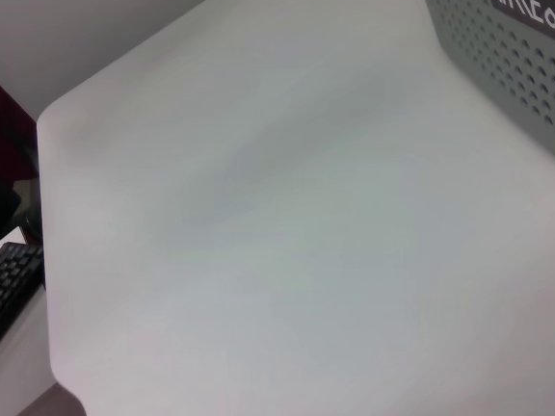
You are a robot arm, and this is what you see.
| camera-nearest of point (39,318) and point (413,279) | point (413,279) |
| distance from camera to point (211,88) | 535 mm |
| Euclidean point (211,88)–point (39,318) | 423 mm |
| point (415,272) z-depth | 313 mm |
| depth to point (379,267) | 326 mm |
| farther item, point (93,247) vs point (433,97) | point (93,247) |
